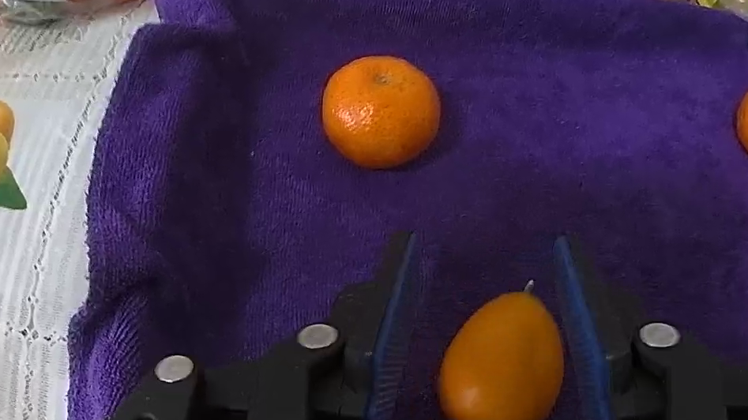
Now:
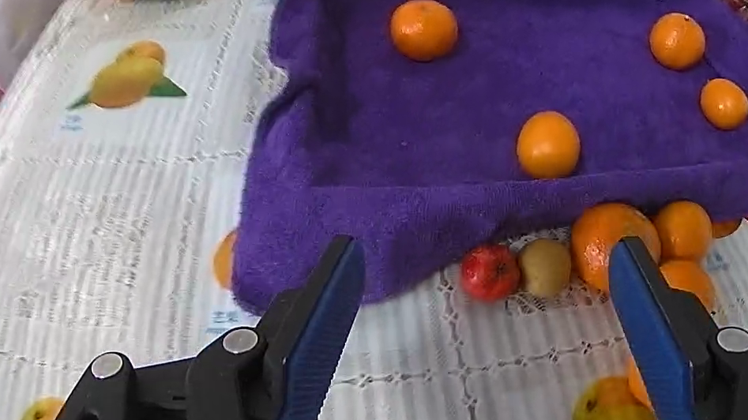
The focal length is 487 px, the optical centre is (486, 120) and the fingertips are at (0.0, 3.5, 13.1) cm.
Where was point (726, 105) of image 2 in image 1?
out of view
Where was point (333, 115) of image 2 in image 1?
[207, 295]
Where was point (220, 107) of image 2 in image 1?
[61, 243]
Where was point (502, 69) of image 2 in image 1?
[516, 176]
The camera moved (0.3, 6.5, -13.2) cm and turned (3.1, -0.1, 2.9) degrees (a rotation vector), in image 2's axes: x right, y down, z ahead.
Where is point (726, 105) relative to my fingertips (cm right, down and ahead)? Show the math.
Same point in image 1: out of view, so can't triangulate
Depth by eye ≈ 29.6 cm
Right of the camera ≈ 16.0 cm
Down from the camera ≈ -1.0 cm
Offset = (right, down, depth) - fingertips = (16.0, -1.0, 29.6) - (0.0, 3.5, 13.1) = (16.0, -4.5, 16.5) cm
Between the fingers? no
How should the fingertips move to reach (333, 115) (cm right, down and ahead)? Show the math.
Same point in image 1: (207, 295)
Lens distortion: too large to triangulate
Depth by eye ≈ 24.1 cm
Right of the camera ≈ -7.8 cm
Down from the camera ≈ -0.2 cm
Offset = (right, down, depth) - fingertips = (-7.8, -0.2, 24.1) - (0.0, 3.5, 13.1) = (-7.8, -3.7, 11.0) cm
Between the fingers? no
